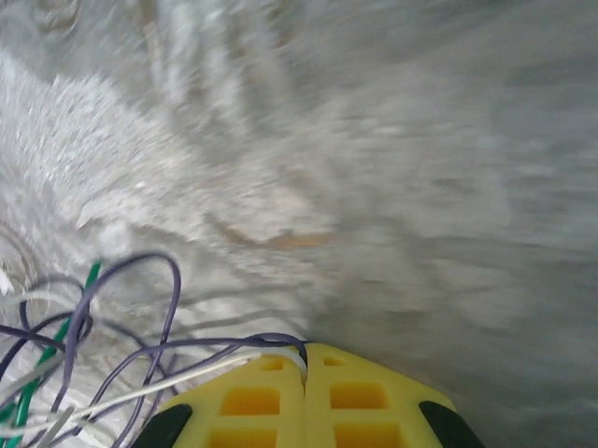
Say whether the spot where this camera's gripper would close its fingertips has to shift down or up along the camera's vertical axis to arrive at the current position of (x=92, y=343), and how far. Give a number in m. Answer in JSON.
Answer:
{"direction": "down", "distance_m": 0.019}

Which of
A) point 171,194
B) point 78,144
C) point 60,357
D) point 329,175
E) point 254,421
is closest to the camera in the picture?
point 254,421

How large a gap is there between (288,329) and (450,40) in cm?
7.5

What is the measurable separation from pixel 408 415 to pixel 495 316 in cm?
2.5

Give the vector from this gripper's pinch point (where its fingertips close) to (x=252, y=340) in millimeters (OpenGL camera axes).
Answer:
(-15, 2, -12)

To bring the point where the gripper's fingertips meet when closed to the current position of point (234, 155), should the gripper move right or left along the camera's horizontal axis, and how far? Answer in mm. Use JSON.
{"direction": "left", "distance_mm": 18}

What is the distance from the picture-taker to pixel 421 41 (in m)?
0.065

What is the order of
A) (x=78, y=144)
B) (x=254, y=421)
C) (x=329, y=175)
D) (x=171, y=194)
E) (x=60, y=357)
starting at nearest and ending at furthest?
(x=254, y=421)
(x=329, y=175)
(x=171, y=194)
(x=78, y=144)
(x=60, y=357)

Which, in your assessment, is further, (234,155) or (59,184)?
(59,184)

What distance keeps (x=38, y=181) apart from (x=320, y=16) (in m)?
0.151

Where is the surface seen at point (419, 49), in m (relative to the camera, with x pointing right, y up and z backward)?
(0.022, 0.032, -0.066)

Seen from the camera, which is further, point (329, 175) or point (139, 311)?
point (139, 311)

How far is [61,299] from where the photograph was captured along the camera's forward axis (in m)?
0.175

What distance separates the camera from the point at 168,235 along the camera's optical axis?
11.8 centimetres

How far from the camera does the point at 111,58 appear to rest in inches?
4.52

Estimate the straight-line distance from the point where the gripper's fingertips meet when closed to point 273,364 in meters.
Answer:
0.015

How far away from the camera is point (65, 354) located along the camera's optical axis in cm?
18.0

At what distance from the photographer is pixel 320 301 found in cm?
9.0

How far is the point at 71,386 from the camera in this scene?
19.1 centimetres

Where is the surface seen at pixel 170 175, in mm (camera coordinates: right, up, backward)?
(-40, 15, -111)

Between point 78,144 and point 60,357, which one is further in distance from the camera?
point 60,357

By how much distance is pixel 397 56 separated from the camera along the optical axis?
68 millimetres

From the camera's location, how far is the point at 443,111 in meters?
0.066

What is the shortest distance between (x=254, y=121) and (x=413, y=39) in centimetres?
4.0

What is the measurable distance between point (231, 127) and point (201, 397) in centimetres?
6.3

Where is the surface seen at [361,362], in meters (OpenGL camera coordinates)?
(0.013, -0.030, -0.079)
